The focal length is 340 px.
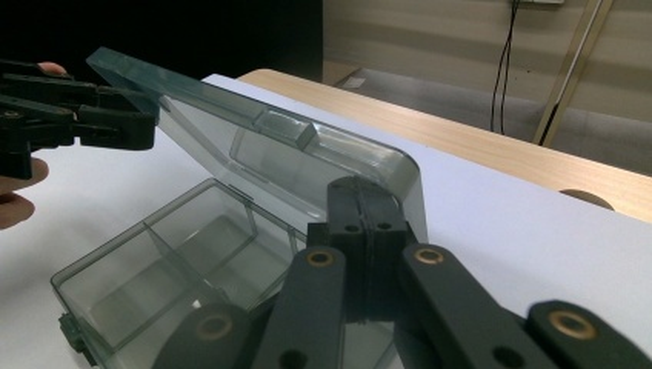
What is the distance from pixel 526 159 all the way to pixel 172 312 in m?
0.383

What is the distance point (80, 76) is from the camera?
0.746m

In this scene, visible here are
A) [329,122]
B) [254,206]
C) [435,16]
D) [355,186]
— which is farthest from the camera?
[435,16]

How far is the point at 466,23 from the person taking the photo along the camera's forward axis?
1260mm

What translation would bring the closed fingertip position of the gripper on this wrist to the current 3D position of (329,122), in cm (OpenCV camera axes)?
(-0.3, -8.4, 30.8)

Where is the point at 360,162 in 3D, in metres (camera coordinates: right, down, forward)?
(0.010, -0.006, 0.097)

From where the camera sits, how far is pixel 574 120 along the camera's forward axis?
4.252 feet

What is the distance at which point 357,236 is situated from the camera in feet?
0.255

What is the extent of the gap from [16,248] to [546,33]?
4.810 ft

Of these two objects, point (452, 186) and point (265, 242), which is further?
point (452, 186)

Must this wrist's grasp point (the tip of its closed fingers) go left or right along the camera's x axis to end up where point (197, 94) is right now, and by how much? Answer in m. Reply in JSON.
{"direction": "left", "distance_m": 0.071}

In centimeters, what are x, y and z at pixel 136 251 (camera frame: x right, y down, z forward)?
(-14.5, 5.2, 25.4)

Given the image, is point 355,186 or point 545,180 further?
point 545,180

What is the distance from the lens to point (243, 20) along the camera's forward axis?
1.006 m

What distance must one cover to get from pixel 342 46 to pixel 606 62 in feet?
3.384

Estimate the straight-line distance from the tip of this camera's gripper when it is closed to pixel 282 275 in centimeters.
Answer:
15.8

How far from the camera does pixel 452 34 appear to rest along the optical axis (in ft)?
4.292

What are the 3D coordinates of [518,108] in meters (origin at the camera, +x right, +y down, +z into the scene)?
(0.790, -0.309, 1.357)

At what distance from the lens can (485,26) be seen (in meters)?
1.230

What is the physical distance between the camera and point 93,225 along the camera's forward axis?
311 mm

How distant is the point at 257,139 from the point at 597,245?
271mm

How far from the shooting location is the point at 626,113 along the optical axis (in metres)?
1.164

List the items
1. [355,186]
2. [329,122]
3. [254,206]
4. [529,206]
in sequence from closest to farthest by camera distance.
[355,186] < [254,206] < [529,206] < [329,122]

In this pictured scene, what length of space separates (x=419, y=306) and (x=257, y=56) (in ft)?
3.770

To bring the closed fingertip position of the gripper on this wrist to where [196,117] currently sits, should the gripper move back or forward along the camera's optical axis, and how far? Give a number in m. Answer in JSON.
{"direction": "forward", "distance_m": 0.066}

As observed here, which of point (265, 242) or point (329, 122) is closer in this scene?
point (265, 242)

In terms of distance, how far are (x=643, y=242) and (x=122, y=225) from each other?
0.434 meters
